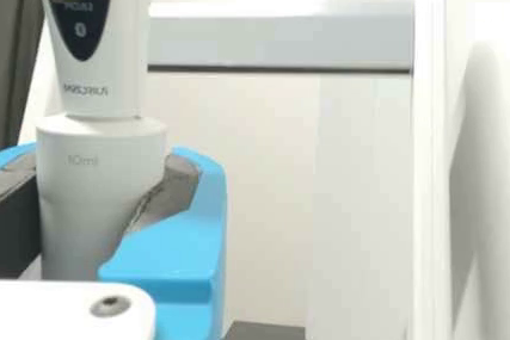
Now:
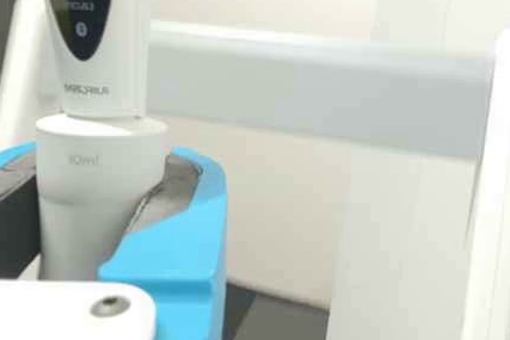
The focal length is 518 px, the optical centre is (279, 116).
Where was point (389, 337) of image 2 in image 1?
[365, 285]
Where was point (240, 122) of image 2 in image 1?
[233, 68]
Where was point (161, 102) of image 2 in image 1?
[169, 61]
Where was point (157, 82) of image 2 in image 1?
[165, 47]
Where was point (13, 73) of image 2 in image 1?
[45, 51]
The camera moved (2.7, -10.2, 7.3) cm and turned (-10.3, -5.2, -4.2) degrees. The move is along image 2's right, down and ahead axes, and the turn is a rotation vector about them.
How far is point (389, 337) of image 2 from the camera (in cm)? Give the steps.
Same point in image 1: (365, 285)
Lens distortion: small
Without the rotation = (365, 285) rotated by (10.3, 5.2, 4.2) degrees = (400, 196)
Shift in y = 196 - 337 = -141 px
Pixels from centre = 196 - 116 = 80 px
Depth = (focal length * move down - pixels from centre * move ahead) / shift = (518 * (-10.2) - 80 * 7.3) / (-141) = (-5283.6 - 584) / (-141) = -5867.6 / (-141) = 41.6 cm
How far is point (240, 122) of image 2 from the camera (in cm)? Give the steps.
Same point in image 1: (233, 68)
Lens distortion: small
Without the rotation = (233, 68) rotated by (10.3, 5.2, 4.2) degrees = (287, -30)
Shift in y = -30 - 122 = -152 px
Pixels from centre = -30 - 116 = -146 px
Depth = (focal length * move down - pixels from centre * move ahead) / shift = (518 * (-10.2) - (-146) * 7.3) / (-152) = (-5283.6 - (-1065.8)) / (-152) = -4217.8 / (-152) = 27.7 cm
